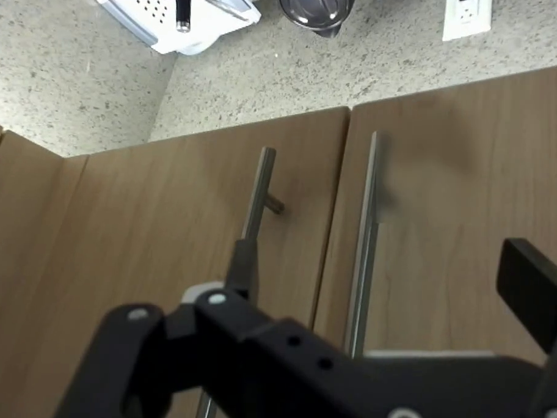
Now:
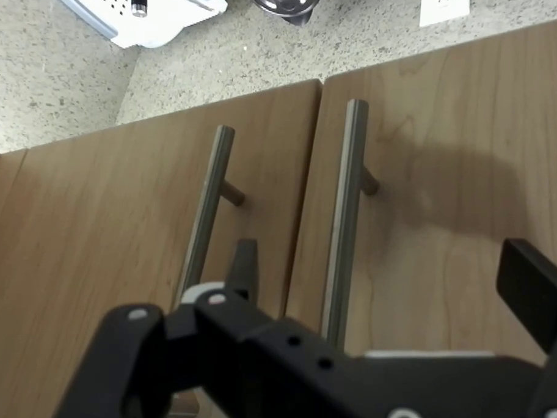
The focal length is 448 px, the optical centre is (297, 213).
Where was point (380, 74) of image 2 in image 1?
[400, 105]
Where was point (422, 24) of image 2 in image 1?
[445, 38]
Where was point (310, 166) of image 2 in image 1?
[339, 182]
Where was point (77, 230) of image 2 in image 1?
[137, 229]
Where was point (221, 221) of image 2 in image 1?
[264, 227]
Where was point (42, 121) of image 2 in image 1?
[90, 123]
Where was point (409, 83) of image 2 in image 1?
[425, 114]
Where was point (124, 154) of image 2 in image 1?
[177, 164]
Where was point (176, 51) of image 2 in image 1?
[211, 57]
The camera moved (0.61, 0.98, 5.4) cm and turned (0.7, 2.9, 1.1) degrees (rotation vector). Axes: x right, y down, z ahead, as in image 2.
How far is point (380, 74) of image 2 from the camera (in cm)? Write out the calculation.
Same point in image 1: (400, 105)
Lens distortion: small
With the camera's turn undone = (400, 105) rotated by (-0.7, -2.9, -1.1) degrees = (374, 110)
Shift in y = 110 - 74 = 36 px
Pixels from centre = 110 - 213 = -103 px
Depth = (focal length * move down - pixels from centre * move ahead) / shift = (448 * 0.98 - (-103) * 5.4) / 36 = (439.04 - (-556.2)) / 36 = 995.24 / 36 = 27.6 cm
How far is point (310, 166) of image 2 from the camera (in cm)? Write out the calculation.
Same point in image 1: (339, 182)
Lens distortion: small
With the camera's turn undone = (339, 182) rotated by (-0.7, -2.9, -1.1) degrees = (316, 187)
Shift in y = 187 - 166 = 21 px
Pixels from centre = 187 - 213 = -26 px
Depth = (focal length * move down - pixels from centre * move ahead) / shift = (448 * 0.98 - (-26) * 5.4) / 21 = (439.04 - (-140.4)) / 21 = 579.44 / 21 = 27.6 cm
